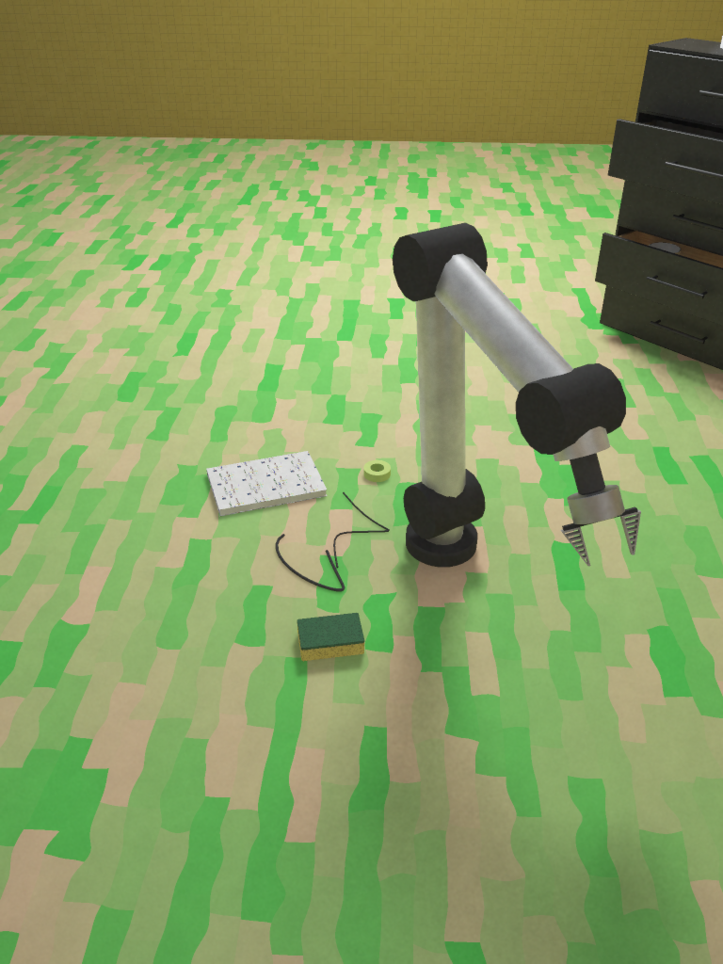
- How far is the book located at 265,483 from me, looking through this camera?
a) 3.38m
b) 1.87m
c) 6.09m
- b
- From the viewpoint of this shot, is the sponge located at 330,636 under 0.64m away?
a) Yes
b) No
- b
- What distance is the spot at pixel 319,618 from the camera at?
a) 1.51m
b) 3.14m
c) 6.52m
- a
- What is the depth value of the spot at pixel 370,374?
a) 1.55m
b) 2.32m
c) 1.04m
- b
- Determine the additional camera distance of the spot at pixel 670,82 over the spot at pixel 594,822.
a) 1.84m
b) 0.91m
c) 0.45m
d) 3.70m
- b
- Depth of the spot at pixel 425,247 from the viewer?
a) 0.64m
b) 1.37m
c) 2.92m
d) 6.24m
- b
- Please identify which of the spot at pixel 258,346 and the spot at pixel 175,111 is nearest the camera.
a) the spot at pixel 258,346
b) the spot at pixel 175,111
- a
